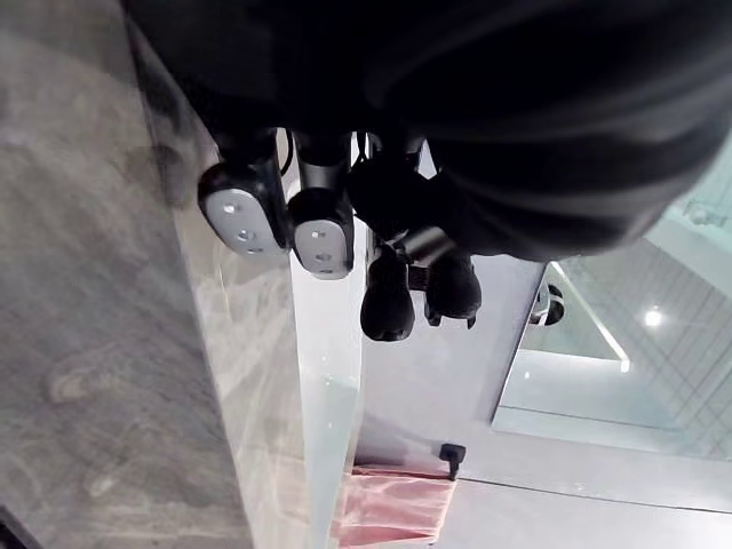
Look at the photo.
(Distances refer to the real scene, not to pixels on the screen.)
The distance from point <463, 239> to point <128, 344> is 10.4 cm.
The photo places point <68, 300> at a depth of 9.7 cm.
Point <480, 378> sits 78.1 cm from the camera.
The photo places point <463, 239> at a depth of 7.3 cm.
Seen from the camera, point <128, 344> lies at a depth of 10.4 cm.
